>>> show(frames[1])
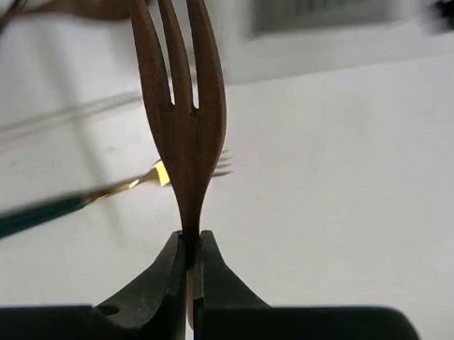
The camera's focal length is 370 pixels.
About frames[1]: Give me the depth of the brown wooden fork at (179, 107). Approximately 119 mm
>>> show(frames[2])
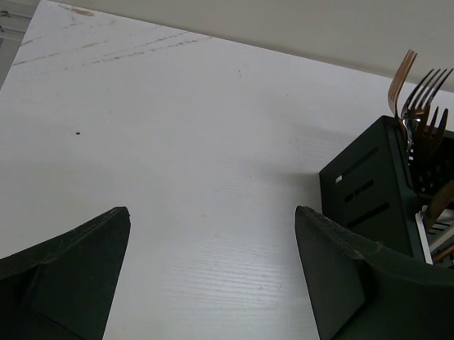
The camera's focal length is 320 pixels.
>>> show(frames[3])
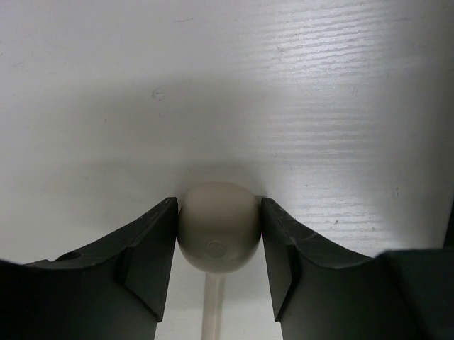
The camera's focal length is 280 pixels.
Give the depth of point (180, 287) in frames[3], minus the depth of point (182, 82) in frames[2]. -275 mm
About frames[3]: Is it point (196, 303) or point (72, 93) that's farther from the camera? Point (196, 303)
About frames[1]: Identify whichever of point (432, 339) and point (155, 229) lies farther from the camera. Point (432, 339)
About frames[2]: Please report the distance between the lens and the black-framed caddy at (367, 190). Approximately 326 mm
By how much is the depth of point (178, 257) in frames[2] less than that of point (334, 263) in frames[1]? 55 mm
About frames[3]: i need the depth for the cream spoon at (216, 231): Approximately 129 mm
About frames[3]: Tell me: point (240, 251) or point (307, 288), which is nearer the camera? Point (307, 288)
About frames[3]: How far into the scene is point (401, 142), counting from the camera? Approximately 137 mm
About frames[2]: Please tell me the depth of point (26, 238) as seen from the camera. Approximately 303 mm
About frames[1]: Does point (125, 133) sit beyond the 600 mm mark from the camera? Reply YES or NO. NO
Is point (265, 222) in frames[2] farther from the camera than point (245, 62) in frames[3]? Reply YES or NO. YES
